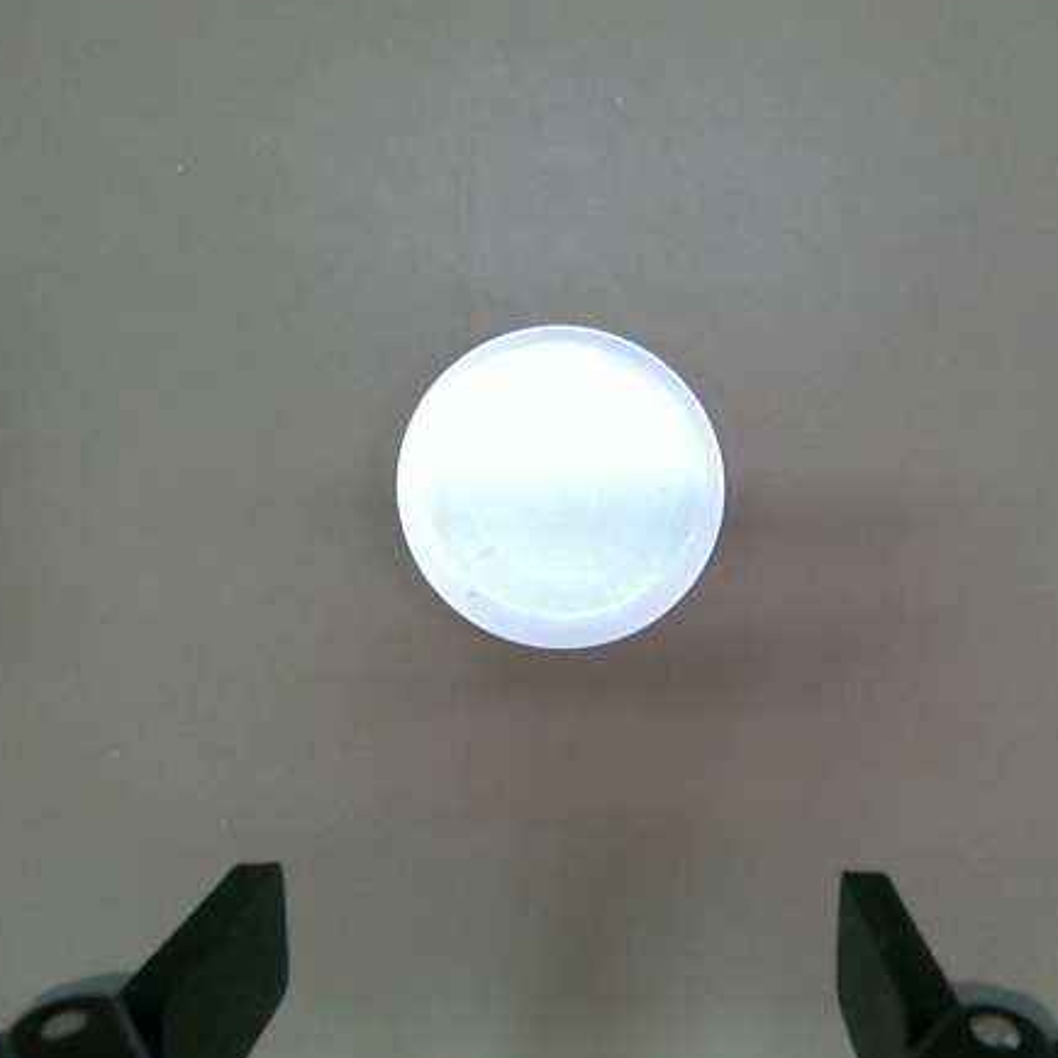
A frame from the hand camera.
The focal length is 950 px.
How far does the camera sit from the white plate? Measure in centimetres.

about 54.6 centimetres

Looking at the white plate, how wide is it? Measure in centimetres.

about 18.7 centimetres

